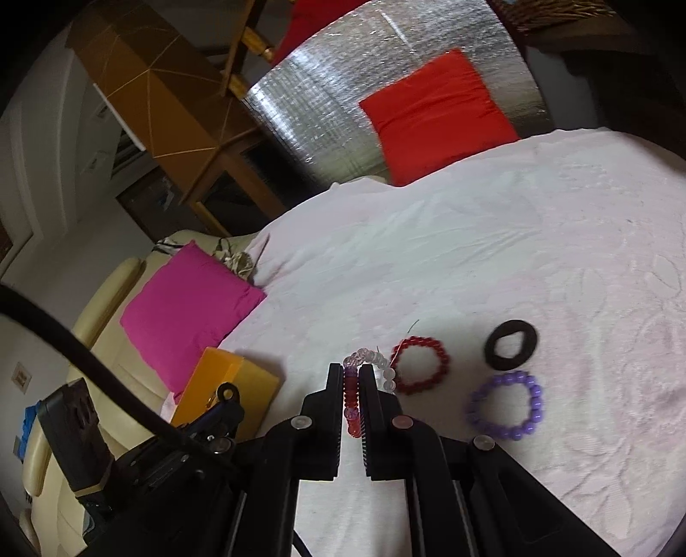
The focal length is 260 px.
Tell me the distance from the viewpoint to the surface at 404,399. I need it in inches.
8.6 in
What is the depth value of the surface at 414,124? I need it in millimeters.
628 mm
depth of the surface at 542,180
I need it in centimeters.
28.5 cm
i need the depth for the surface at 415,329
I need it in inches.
10.5 in
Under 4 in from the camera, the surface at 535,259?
no
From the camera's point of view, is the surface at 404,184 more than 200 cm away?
no
